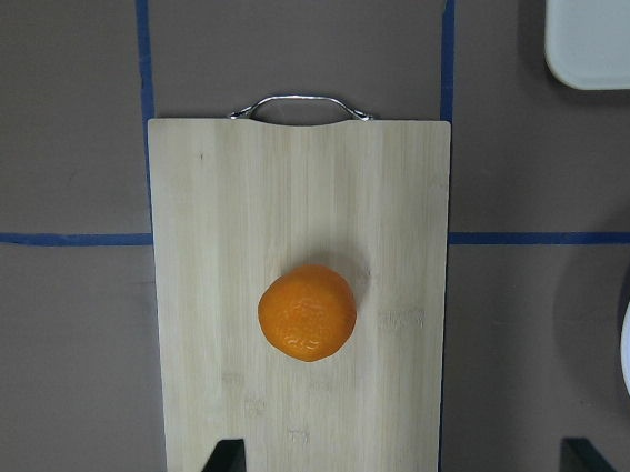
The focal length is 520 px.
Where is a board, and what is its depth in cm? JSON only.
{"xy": [256, 200], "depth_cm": 42.0}
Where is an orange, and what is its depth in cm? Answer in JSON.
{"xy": [307, 308], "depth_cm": 36.3}
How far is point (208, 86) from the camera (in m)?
0.415
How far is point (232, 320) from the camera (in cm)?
43.7
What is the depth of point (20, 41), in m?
0.414
